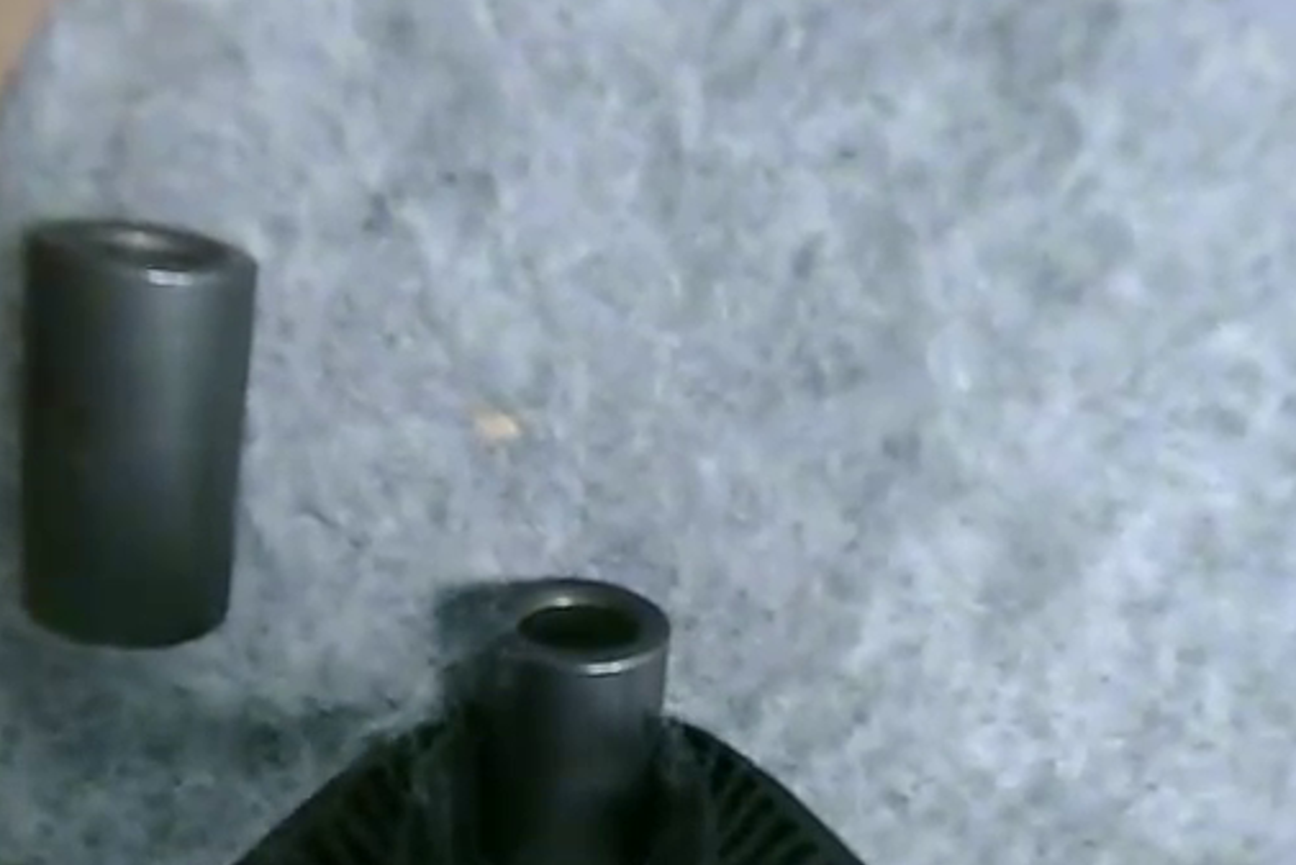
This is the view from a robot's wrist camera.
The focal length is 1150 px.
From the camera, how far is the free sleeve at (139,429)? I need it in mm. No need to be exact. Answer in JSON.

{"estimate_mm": 113}

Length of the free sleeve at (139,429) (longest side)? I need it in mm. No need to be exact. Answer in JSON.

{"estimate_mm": 44}

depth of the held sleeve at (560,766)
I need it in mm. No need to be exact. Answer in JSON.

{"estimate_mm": 115}

